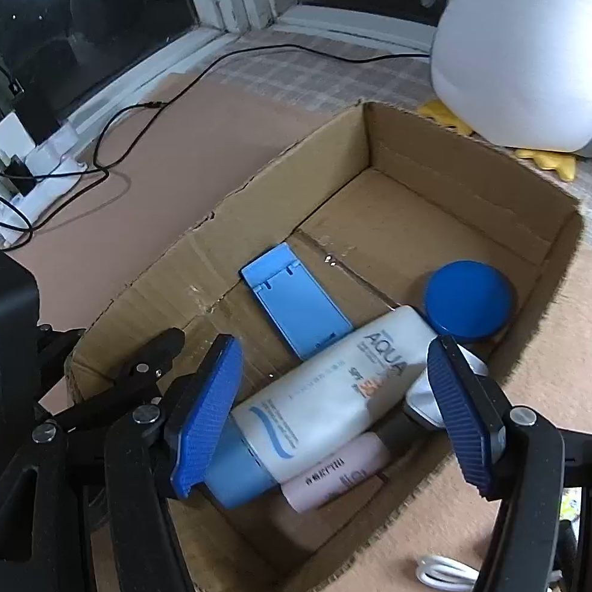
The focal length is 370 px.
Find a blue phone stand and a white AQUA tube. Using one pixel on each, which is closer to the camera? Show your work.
Blue phone stand: pixel (296, 303), depth ≈ 22.5 cm
White AQUA tube: pixel (332, 399), depth ≈ 16.5 cm
Comparison: 16.5 < 22.5
Closer to the camera: white AQUA tube
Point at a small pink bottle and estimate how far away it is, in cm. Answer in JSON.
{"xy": [337, 478], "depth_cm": 14.9}
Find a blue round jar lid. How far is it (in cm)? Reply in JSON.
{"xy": [466, 297], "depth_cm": 19.7}
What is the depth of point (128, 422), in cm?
6.8
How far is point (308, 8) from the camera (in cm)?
46.8
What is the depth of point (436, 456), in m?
0.130
